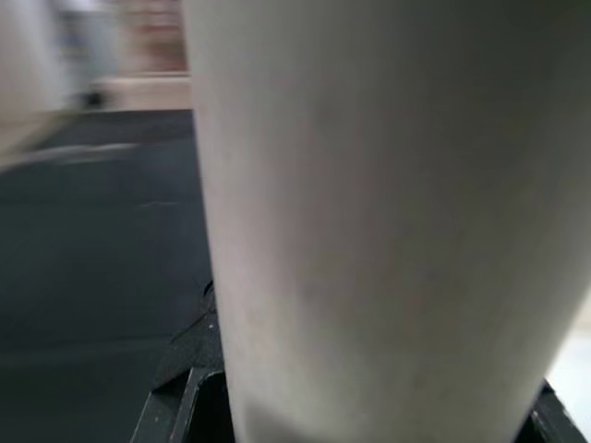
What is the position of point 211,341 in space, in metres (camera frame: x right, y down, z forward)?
(-0.015, 0.021, 0.065)

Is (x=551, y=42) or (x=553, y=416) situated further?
(x=553, y=416)

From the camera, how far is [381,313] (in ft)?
0.160

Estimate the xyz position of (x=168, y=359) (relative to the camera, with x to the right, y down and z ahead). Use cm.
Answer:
(-2.2, 2.4, 6.4)

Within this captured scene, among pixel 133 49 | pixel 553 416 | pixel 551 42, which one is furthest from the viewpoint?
pixel 133 49

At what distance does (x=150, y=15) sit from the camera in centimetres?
86.6

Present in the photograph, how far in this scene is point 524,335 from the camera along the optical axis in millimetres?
51

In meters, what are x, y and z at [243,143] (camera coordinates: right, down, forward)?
(-0.007, -0.009, 0.048)

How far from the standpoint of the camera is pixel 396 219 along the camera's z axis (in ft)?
0.144

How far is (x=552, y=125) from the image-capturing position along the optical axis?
0.041 metres

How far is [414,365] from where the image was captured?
0.170ft

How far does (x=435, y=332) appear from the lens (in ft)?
0.160

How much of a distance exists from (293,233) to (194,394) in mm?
31

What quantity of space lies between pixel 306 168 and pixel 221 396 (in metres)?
0.040

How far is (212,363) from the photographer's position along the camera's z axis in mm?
61

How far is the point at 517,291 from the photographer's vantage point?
0.047 m

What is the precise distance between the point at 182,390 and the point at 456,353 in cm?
4.1

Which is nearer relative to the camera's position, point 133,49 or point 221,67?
point 221,67

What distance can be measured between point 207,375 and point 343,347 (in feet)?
0.077

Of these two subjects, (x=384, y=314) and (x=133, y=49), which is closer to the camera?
(x=384, y=314)

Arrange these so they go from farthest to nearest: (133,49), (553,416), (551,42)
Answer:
(133,49) > (553,416) > (551,42)

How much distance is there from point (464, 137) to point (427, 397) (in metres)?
0.038

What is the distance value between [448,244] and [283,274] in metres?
0.022
